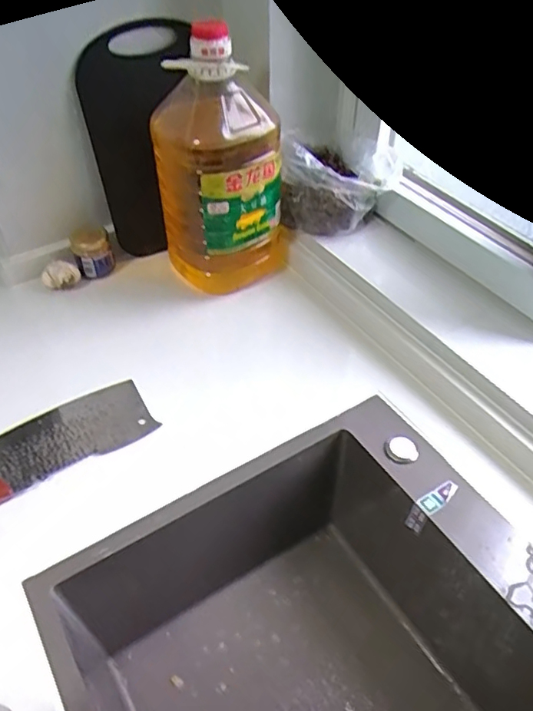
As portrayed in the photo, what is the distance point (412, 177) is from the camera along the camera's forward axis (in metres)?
0.793

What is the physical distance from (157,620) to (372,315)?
49.4 cm

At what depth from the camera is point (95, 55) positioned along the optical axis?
2.225 ft

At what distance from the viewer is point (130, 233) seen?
0.885m

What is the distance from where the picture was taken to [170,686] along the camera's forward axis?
0.671 metres

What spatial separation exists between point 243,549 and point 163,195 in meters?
0.486

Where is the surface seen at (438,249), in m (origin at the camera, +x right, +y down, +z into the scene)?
(0.237, -0.146, 0.784)

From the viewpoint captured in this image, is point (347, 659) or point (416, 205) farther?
point (416, 205)

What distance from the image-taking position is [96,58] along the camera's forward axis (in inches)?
26.85

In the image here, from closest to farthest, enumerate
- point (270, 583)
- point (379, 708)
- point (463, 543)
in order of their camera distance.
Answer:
point (463, 543) < point (379, 708) < point (270, 583)

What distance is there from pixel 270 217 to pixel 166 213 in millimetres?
146

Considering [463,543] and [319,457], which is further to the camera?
[319,457]

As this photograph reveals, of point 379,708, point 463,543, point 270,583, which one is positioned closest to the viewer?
point 463,543

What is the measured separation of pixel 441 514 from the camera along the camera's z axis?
0.600m

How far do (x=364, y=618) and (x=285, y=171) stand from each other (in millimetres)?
608

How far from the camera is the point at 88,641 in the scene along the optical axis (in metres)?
0.651

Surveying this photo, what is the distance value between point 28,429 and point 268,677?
0.412m

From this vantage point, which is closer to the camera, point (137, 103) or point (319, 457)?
point (319, 457)

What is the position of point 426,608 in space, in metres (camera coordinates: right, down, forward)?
(0.201, 0.318, 0.715)

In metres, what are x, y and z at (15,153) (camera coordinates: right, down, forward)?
(-0.362, -0.292, 0.821)

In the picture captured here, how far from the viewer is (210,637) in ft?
2.341

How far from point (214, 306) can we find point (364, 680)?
1.831ft

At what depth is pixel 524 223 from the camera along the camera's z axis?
0.679 metres
